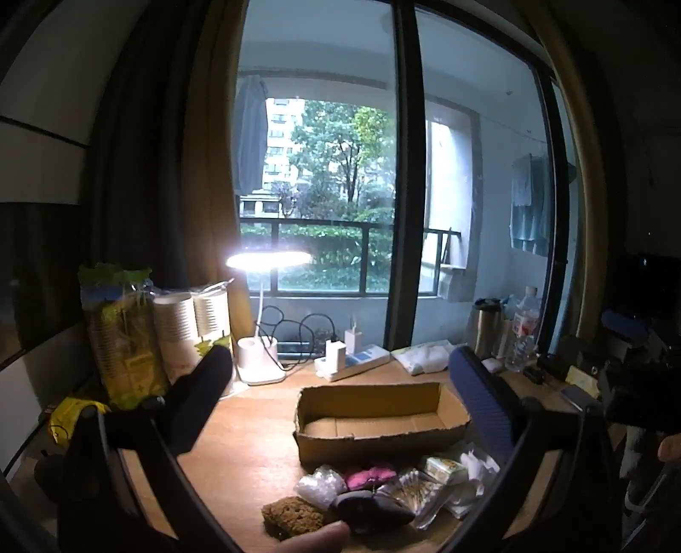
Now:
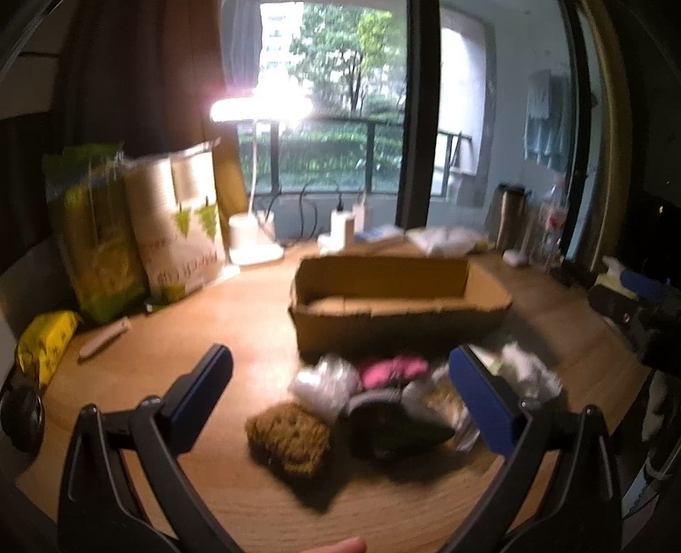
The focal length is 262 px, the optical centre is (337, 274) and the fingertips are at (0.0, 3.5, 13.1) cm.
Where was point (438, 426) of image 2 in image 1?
[402, 513]
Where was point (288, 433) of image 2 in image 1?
[294, 517]
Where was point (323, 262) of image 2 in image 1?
[319, 390]
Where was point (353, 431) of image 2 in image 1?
[339, 516]
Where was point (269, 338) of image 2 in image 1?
[276, 449]
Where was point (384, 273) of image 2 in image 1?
[368, 399]
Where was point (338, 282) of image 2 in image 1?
[331, 405]
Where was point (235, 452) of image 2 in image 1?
[255, 528]
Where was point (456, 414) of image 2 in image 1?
[417, 505]
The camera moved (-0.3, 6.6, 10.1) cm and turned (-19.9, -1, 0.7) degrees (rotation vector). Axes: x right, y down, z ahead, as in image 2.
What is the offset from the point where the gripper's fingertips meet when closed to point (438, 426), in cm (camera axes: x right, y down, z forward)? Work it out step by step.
Same point in image 1: (402, 513)
Lens distortion: too large to triangulate
Depth by eye ~ 17.5 cm
Right of the camera ~ 8.2 cm
Down from the camera ~ 12.4 cm
Offset = (right, down, depth) - fingertips = (8.2, 12.4, 17.5) - (0.0, 3.5, 13.1) = (8.2, 8.9, 4.4) cm
If I closed now, would that point be between the fingertips? no
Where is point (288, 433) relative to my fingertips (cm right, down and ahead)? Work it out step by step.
Same point in image 1: (294, 517)
Lens distortion: too large to triangulate
Depth by eye ~ 17.0 cm
Right of the camera ~ -3.7 cm
Down from the camera ~ 12.2 cm
Offset = (right, down, depth) - fingertips = (-3.7, 12.2, 17.0) - (0.0, 3.5, 13.1) = (-3.7, 8.7, 3.9) cm
If I closed now, would that point be between the fingertips? no
